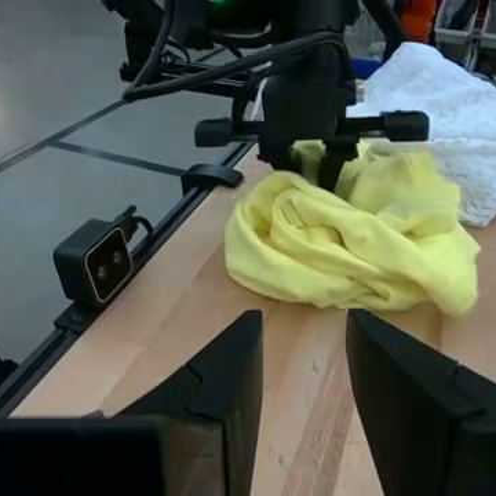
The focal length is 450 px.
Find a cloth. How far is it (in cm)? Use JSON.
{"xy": [354, 262], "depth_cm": 31.2}
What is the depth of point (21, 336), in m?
1.322
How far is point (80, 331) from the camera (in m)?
0.305
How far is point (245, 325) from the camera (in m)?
0.093
